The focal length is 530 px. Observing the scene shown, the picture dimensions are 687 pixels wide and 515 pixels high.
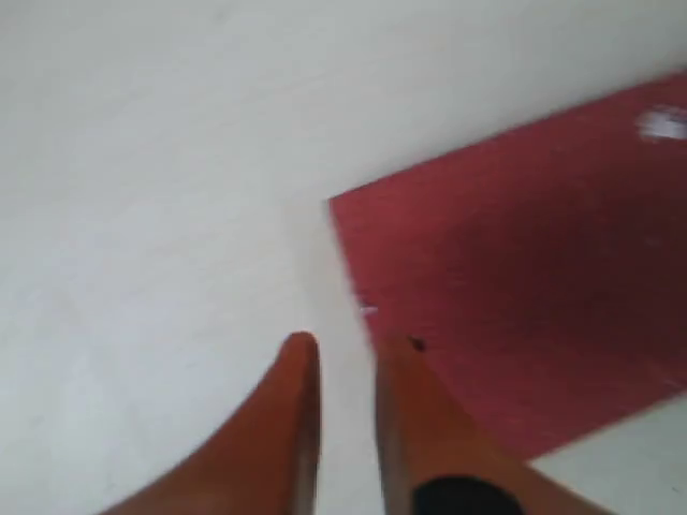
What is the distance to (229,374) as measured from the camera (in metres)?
0.233

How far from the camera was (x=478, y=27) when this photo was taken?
0.234m

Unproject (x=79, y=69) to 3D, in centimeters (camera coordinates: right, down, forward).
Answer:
(-11.2, -7.0, 22.8)

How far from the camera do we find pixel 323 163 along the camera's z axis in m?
0.232

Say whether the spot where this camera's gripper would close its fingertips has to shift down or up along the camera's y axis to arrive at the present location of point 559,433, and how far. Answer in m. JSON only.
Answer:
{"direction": "down", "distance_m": 0.042}

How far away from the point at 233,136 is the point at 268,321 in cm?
8.2

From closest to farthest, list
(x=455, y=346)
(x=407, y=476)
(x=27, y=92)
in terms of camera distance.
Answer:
(x=407, y=476), (x=455, y=346), (x=27, y=92)

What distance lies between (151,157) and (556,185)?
16.6 cm

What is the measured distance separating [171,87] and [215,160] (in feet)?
0.119

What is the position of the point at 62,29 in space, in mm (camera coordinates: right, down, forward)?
(-119, -87, 227)

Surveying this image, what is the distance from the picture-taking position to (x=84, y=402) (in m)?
0.230

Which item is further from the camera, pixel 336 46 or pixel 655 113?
pixel 336 46

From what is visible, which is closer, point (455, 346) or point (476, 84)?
point (455, 346)

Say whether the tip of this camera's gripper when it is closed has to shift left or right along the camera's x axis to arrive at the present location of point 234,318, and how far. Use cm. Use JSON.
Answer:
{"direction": "left", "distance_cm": 4.9}

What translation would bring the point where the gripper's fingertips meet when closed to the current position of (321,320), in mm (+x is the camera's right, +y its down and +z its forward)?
(-11, 6, 114)

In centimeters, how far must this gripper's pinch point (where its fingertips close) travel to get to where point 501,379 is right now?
9.9

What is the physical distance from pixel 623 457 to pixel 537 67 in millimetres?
176

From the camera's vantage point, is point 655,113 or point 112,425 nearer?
point 655,113

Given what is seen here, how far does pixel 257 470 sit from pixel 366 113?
0.187 meters

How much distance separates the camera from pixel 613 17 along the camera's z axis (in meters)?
0.236

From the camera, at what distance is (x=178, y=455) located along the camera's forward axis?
232mm

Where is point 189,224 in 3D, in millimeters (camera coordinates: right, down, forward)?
(-66, -4, 231)

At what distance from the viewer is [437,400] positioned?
8.6cm

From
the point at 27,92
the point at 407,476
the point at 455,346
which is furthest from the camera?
the point at 27,92

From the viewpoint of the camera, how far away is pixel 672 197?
0.197 meters

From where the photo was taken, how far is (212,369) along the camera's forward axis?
0.232m
